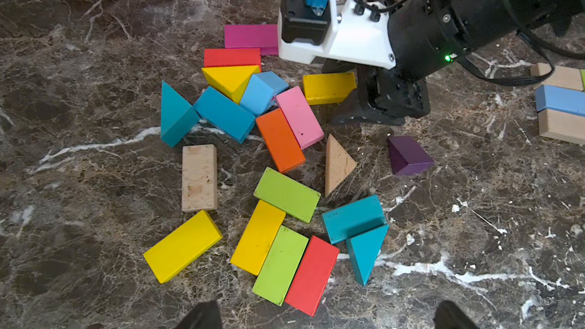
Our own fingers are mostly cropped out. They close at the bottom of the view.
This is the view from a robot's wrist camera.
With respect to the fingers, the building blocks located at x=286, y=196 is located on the left.
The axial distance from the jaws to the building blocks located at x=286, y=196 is 17.0 cm.
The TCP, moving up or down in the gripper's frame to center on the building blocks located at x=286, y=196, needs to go 7.1 cm down.
